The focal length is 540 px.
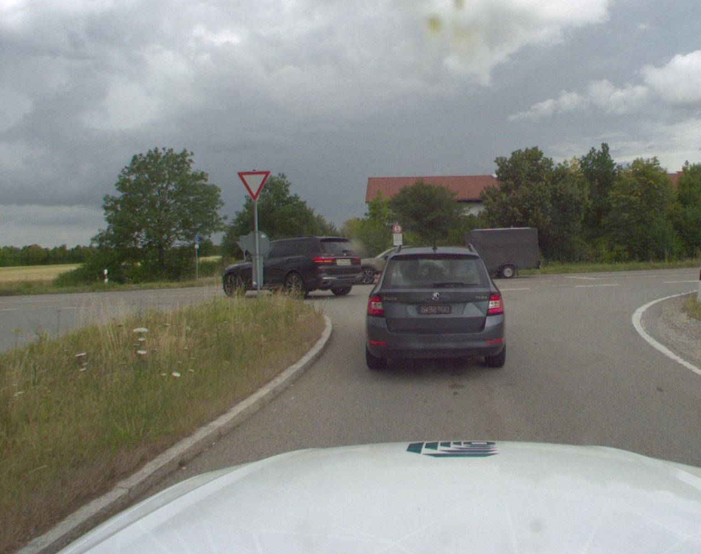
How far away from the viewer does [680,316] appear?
920cm

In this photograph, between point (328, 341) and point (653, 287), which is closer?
point (328, 341)

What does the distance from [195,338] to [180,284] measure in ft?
76.5

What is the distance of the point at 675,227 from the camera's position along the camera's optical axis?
35.1 metres

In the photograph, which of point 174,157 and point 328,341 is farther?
point 174,157

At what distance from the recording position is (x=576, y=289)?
14.8 meters

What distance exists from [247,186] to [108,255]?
26.3 metres

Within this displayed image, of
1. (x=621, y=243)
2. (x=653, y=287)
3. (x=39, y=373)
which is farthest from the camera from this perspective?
(x=621, y=243)

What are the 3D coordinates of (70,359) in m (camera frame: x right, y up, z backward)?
(-3.03, -0.89, -6.79)

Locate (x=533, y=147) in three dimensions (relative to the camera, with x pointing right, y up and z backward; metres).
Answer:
(12.91, 8.92, -35.88)

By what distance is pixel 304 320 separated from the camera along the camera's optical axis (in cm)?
997

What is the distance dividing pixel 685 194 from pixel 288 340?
40.6 m

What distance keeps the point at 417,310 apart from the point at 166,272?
34.2 m

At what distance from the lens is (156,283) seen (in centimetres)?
3494

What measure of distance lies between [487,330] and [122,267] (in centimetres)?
3475

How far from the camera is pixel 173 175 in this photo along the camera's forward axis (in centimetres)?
3614

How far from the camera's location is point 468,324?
5753mm

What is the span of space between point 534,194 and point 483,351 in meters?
31.1

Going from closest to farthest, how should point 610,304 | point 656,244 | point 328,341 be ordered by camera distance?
point 328,341
point 610,304
point 656,244

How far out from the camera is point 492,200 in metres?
34.4

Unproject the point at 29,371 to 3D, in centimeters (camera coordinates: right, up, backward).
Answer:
(-350, -101, -692)

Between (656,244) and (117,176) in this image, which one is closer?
(656,244)

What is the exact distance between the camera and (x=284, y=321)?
9314mm
